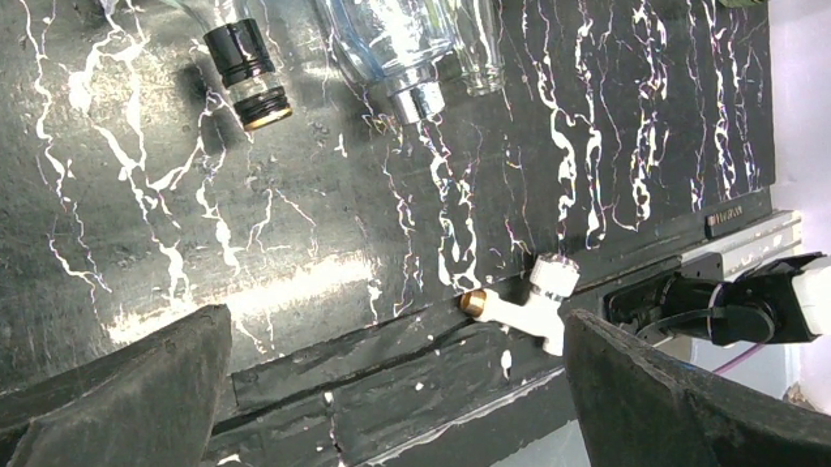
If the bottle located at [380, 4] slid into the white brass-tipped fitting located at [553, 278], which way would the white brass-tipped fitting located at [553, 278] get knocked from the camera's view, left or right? right
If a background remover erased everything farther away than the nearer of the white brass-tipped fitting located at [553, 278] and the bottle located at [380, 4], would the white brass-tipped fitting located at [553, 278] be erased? yes
